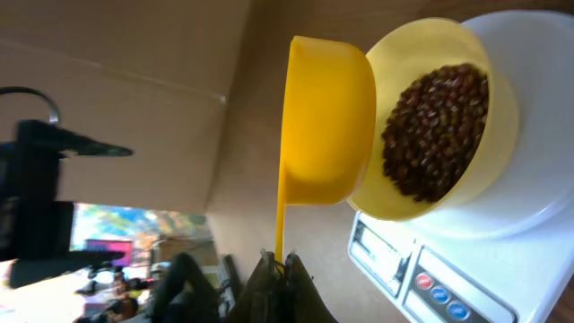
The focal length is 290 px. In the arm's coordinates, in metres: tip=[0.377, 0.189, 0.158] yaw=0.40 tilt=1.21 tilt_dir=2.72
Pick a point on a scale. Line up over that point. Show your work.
Scale: at (469, 264)
Where the gripper would land: (514, 265)
Offset right in the image ≈ -0.026 m
Offset up in the image ≈ 0.001 m
Image right, in the arm's axes = (cos(yaw), sin(yaw)) = (cos(0.40), sin(0.40)) = (0.921, 0.389)
Image up, in the arm's axes = (-sin(yaw), cos(yaw)) = (-0.389, 0.921)
Move = offset right × image right + offset up × image up = -0.026 × (0.921, 0.389) + 0.001 × (-0.389, 0.921) = (-0.024, -0.009) m
Target = tip + move = (0.377, 0.189) + (-0.024, -0.009) = (0.353, 0.180) m
Distance to move = √((-0.024)² + (-0.009)²) = 0.026 m
Lined up already (within 0.02 m)? 0.026 ≥ 0.02, so no
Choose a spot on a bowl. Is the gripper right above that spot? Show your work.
Bowl: at (431, 43)
Where the gripper would land: (514, 265)
Offset right in the image ≈ 0.005 m (measured in the arm's xy plane; from this camera angle, the point appears left of the landing spot)
Offset up in the image ≈ 0.128 m
Image right, in the arm's axes = (cos(yaw), sin(yaw)) = (cos(0.40), sin(0.40)) = (0.921, 0.389)
Image up, in the arm's axes = (-sin(yaw), cos(yaw)) = (-0.389, 0.921)
Move = offset right × image right + offset up × image up = 0.005 × (0.921, 0.389) + 0.128 × (-0.389, 0.921) = (-0.045, 0.120) m
Target = tip + move = (0.377, 0.189) + (-0.045, 0.120) = (0.332, 0.309) m
Distance to move = √((-0.045)² + 0.120²) = 0.128 m
Lined up (within 0.02 m)? 0.128 ≥ 0.02, so no
